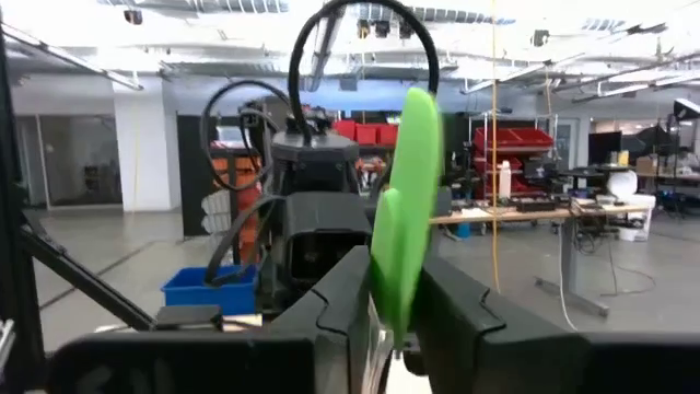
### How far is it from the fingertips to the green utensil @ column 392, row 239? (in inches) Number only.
1

